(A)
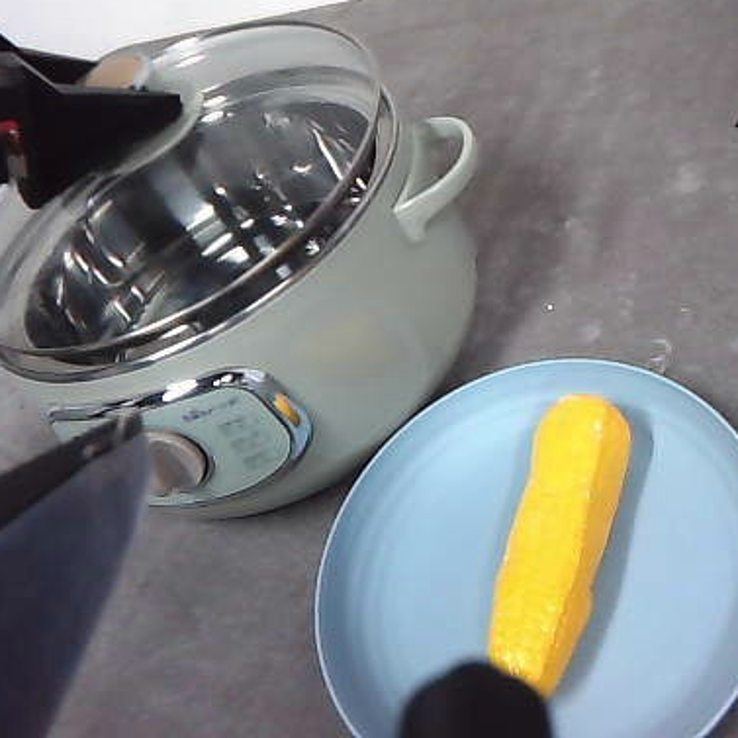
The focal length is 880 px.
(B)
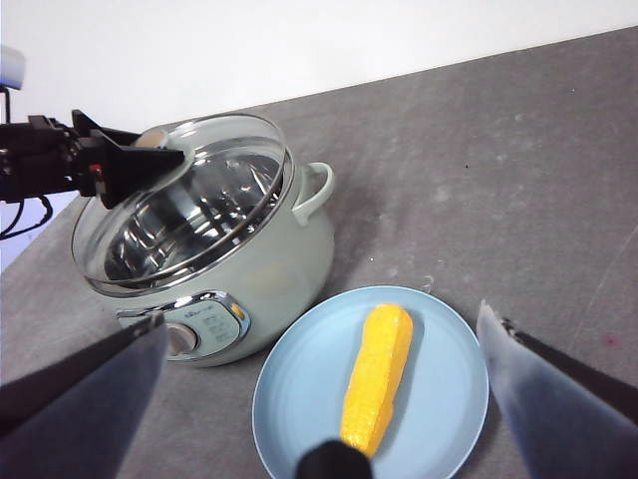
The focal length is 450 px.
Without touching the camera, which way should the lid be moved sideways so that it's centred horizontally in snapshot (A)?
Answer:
Right
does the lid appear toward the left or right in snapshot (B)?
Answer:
Left
